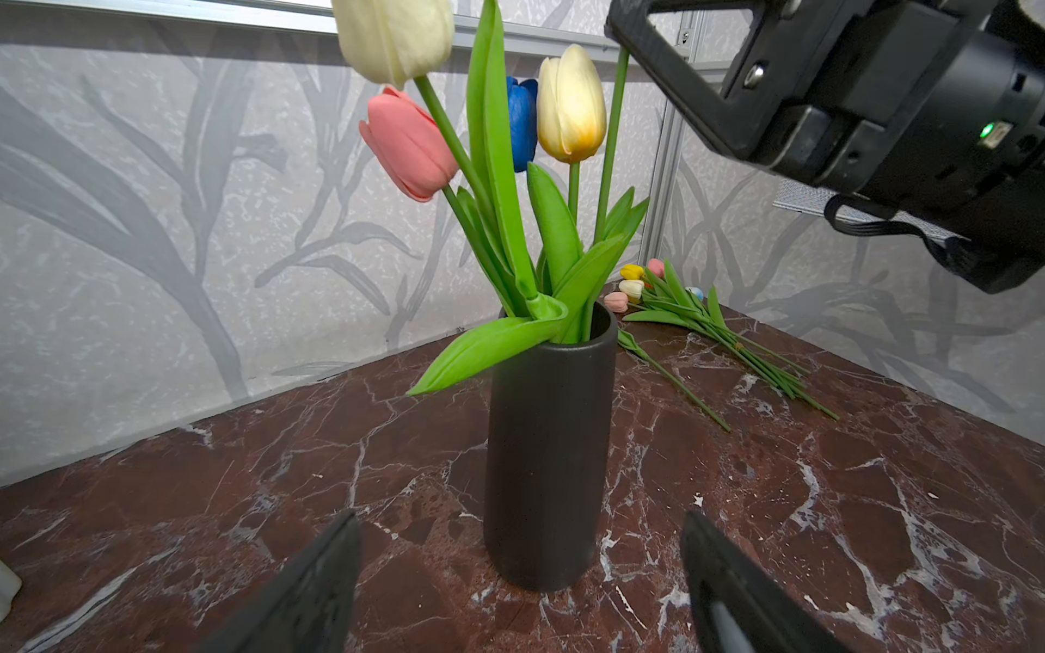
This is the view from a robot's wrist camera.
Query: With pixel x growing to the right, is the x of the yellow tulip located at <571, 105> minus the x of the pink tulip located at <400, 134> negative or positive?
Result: positive
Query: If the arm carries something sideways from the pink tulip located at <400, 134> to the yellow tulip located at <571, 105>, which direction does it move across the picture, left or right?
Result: right
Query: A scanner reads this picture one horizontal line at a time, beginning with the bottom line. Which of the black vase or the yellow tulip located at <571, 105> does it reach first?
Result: the black vase
